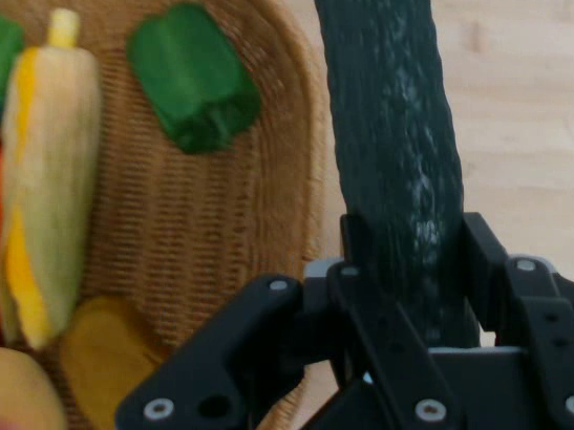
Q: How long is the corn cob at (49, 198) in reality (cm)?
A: Maybe 20.7 centimeters.
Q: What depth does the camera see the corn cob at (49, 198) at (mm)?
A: 368 millimeters or so.
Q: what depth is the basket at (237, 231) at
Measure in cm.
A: I'd estimate 41.4 centimeters.
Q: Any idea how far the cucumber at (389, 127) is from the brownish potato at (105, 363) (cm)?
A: Roughly 25.0 centimeters in a straight line.
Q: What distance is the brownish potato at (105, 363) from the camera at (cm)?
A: That's 35.2 centimeters.
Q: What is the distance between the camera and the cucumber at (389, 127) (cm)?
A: Maybe 17.8 centimeters.
